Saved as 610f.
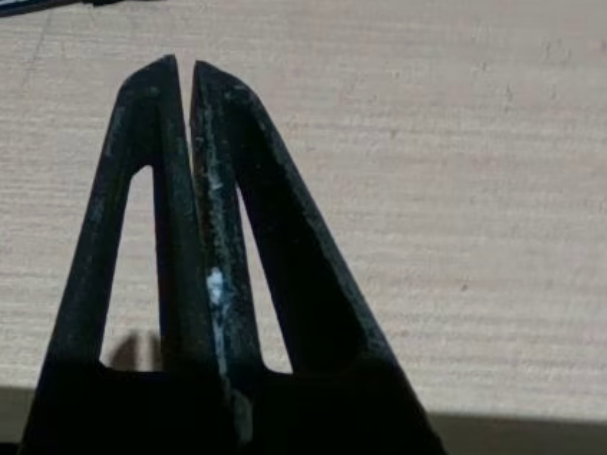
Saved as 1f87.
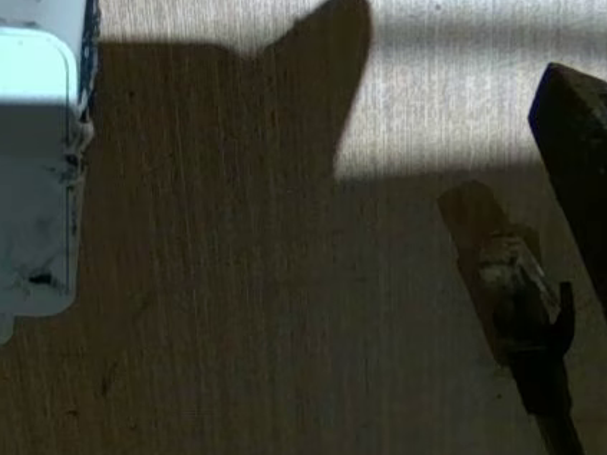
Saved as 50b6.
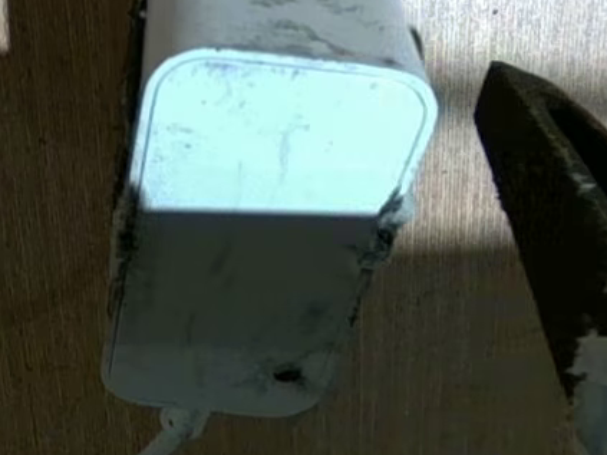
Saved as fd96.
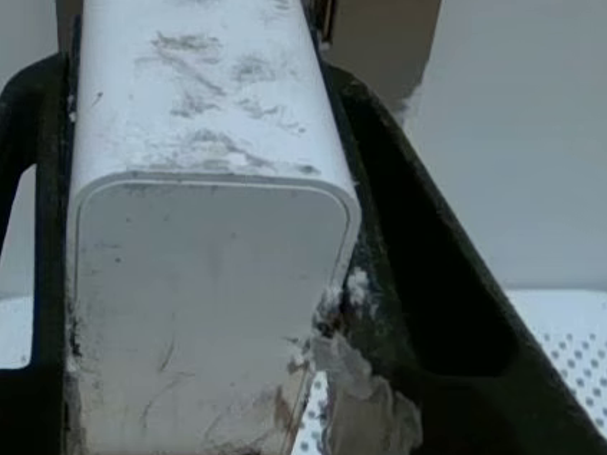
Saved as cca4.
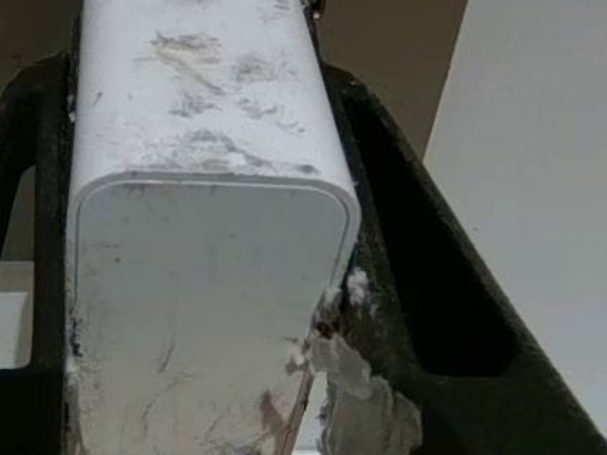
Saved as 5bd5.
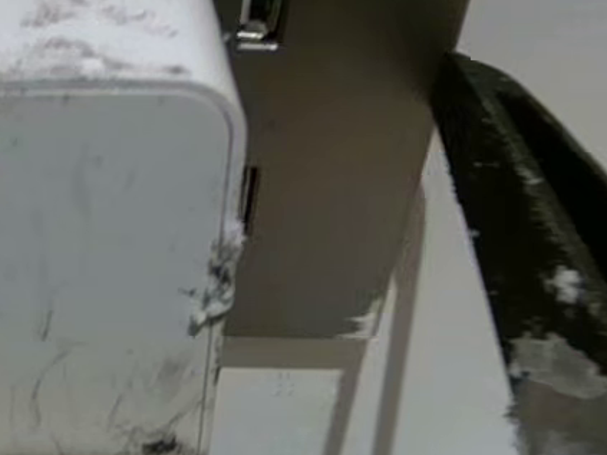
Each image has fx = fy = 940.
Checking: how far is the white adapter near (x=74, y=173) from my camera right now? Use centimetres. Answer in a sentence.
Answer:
The estimated depth of the white adapter near (x=74, y=173) from the camera is 7.2cm.
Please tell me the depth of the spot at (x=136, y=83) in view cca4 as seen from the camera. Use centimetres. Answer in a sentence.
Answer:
The spot at (x=136, y=83) in view cca4 appears at a camera distance of 9.4cm.
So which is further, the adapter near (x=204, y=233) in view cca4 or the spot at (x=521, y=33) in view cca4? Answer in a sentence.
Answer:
Between the adapter near (x=204, y=233) in view cca4 and the spot at (x=521, y=33) in view cca4, the more distant from the lens is the spot at (x=521, y=33) in view cca4.
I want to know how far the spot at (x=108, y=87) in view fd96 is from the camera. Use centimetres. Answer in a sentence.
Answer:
The spot at (x=108, y=87) in view fd96 is at a depth of 9.2cm.
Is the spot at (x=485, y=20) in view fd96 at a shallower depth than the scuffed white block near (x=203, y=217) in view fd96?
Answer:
No
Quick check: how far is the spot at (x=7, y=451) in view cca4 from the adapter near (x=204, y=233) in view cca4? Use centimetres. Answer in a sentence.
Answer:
Measured point to point, the spot at (x=7, y=451) in view cca4 and the adapter near (x=204, y=233) in view cca4 are 2.9cm apart.
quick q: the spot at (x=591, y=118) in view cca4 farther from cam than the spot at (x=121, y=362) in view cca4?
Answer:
Yes
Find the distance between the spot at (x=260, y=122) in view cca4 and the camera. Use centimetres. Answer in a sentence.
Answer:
From the lens, the spot at (x=260, y=122) in view cca4 is about 9.4cm away.
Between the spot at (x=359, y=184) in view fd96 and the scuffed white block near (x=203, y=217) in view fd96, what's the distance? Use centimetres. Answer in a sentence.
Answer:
As the crow flies, the spot at (x=359, y=184) in view fd96 to the scuffed white block near (x=203, y=217) in view fd96 is 2.1cm.
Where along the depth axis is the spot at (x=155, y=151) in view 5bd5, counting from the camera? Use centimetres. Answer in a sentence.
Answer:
The spot at (x=155, y=151) in view 5bd5 lies at roughly 7.2cm from the camera.
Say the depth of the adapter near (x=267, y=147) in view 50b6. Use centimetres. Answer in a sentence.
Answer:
The distance between the lens and the adapter near (x=267, y=147) in view 50b6 is 9.9cm.
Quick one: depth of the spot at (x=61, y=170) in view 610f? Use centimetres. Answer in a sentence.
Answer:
The picture puts the spot at (x=61, y=170) in view 610f at a depth of 28.3cm.
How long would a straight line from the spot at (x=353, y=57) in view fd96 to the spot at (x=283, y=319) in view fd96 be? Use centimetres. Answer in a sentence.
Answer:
Measured point to point, the spot at (x=353, y=57) in view fd96 and the spot at (x=283, y=319) in view fd96 are 12.7cm apart.
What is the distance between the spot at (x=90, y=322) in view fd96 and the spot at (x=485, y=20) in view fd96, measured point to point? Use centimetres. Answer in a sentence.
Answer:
Taking depth into account, the spot at (x=90, y=322) in view fd96 and the spot at (x=485, y=20) in view fd96 are 15.3cm apart.
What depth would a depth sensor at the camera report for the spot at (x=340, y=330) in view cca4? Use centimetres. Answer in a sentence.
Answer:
As far as I can tell, the spot at (x=340, y=330) in view cca4 is 9.9cm from the camera.
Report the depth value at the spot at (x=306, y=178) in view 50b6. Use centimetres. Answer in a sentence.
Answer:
The spot at (x=306, y=178) in view 50b6 lies at roughly 10.1cm from the camera.
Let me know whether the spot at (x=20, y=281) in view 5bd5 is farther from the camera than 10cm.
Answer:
No
